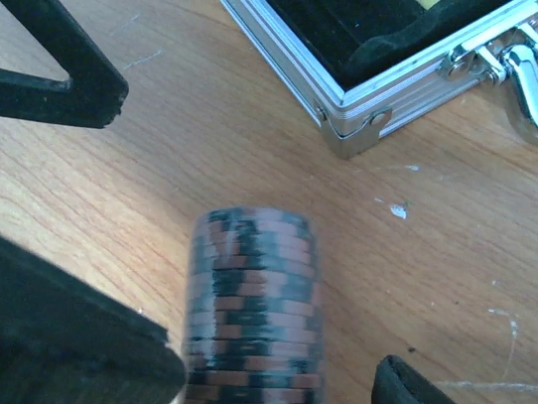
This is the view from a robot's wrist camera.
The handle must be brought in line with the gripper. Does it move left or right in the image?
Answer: Left.
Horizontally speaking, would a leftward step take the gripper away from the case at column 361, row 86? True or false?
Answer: True.
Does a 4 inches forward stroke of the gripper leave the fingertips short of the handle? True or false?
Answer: False.
